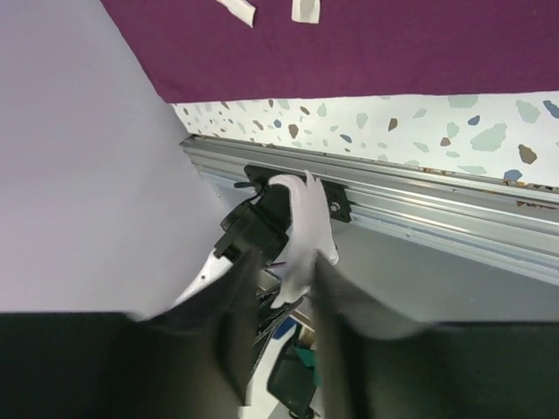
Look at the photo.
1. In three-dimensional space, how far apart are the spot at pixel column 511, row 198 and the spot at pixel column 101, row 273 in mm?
Around 652 mm
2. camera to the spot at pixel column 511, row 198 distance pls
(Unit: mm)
Around 309 mm
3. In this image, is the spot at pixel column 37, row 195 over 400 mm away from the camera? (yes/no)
Yes
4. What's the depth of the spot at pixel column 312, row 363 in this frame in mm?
Around 1976 mm
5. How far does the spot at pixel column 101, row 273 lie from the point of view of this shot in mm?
Around 637 mm
